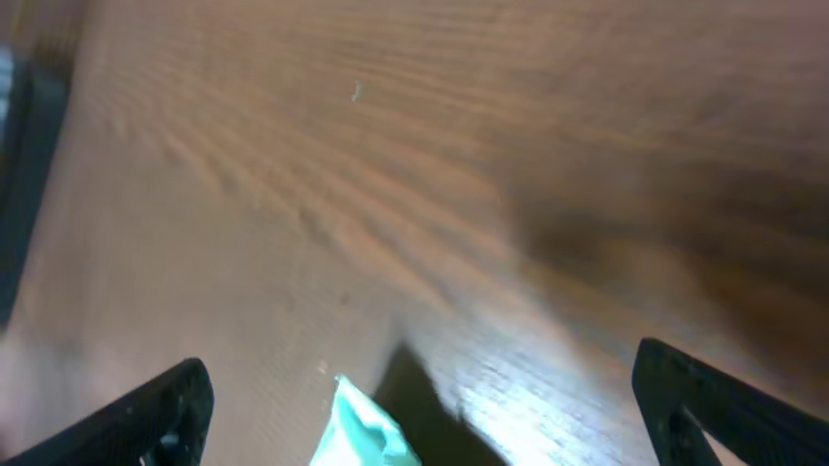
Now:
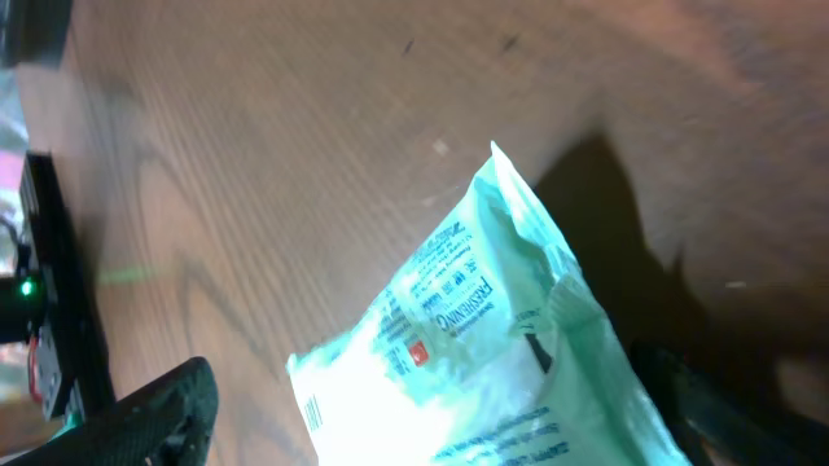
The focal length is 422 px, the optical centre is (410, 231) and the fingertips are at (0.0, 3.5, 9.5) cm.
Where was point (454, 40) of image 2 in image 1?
[313, 299]
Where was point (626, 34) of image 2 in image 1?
[397, 289]
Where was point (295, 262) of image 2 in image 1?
out of view
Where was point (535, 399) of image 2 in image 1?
out of view
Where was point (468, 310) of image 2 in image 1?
out of view
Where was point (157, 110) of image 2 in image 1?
[106, 366]
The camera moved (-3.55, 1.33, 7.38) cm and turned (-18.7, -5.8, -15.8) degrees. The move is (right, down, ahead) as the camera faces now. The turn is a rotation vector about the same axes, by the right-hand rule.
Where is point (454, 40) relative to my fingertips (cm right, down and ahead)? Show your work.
Match in image 1: (313, 299)
Lens distortion: small
Corrected for the turn = (313, 299) rotated by (18.7, 5.8, 15.8) degrees = (361, 139)
Shift in y = 139 - 40 = 99 px
Pixels from centre = 139 - 231 = -92 px
Depth = (focal length · move down - pixels from centre · move ahead) / shift = (422 · 1.33 - (-92) · 7.38) / 99 = (561.26 - (-678.96)) / 99 = 1240.22 / 99 = 12.5 cm
Right of the camera = (x - centre x) · depth / focal length = (454 - 410) · 12.5 / 422 = 1.3 cm
Down from the camera = (y - centre y) · depth / focal length = (40 - 231) · 12.5 / 422 = -5.7 cm
Offset = (right, down, depth) - fingertips = (1.3, -5.7, 12.5) - (0.0, 3.5, 9.5) = (1.3, -9.2, 3.0) cm
Between the fingers? no
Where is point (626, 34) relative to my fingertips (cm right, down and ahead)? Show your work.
Match in image 1: (397, 289)
Lens distortion: small
Corrected for the turn = (397, 289) rotated by (18.7, 5.8, 15.8) degrees = (443, 152)
Shift in x = 443 - 626 = -183 px
Pixels from centre = 443 - 410 = 33 px
Depth = (focal length · move right - pixels from centre · move ahead) / shift = (422 · (-3.55) - 33 · 7.38) / (-183) = (-1498.1 - 243.54) / (-183) = -1741.64 / (-183) = 9.5 cm
Right of the camera = (x - centre x) · depth / focal length = (626 - 410) · 9.5 / 422 = 4.9 cm
Down from the camera = (y - centre y) · depth / focal length = (34 - 231) · 9.5 / 422 = -4.4 cm
Offset = (right, down, depth) - fingertips = (4.9, -4.4, 9.5) - (0.0, 3.5, 9.5) = (4.9, -7.9, 0.0) cm
Between the fingers? no
